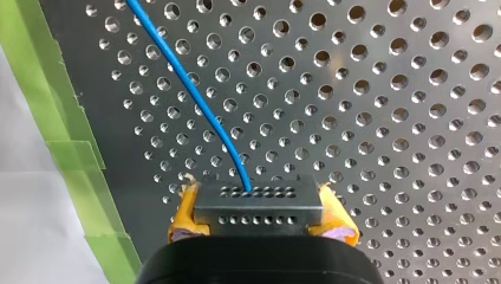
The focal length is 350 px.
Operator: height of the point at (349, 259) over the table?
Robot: 0.142 m
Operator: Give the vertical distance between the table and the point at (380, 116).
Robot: 0.000 m
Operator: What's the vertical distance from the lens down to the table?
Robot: 0.205 m
